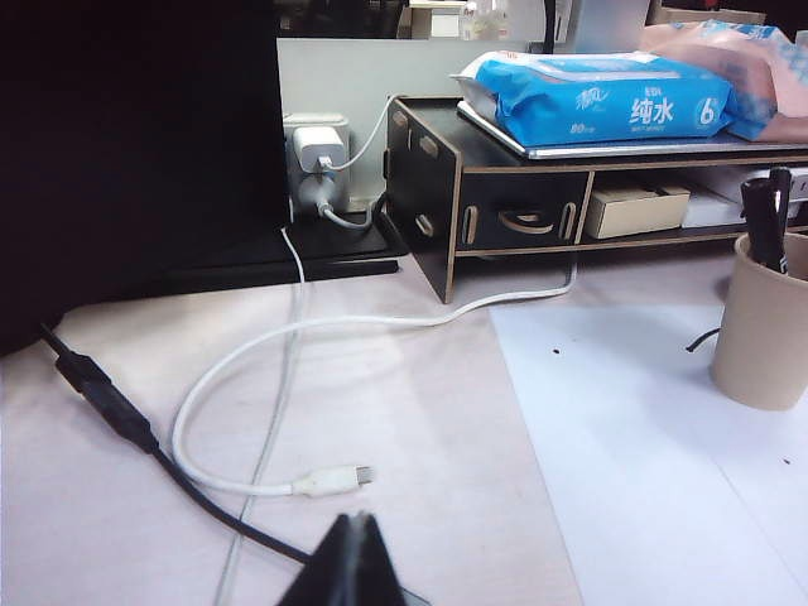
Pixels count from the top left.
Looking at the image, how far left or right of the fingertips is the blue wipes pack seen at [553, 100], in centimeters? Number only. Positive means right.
+10.3
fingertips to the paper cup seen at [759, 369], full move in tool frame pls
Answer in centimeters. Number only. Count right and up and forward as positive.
[+21.5, -12.3, +22.3]
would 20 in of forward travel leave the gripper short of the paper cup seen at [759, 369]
nope
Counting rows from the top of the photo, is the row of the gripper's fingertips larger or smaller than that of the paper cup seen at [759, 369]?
larger
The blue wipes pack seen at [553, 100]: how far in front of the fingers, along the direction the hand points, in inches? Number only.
14.0
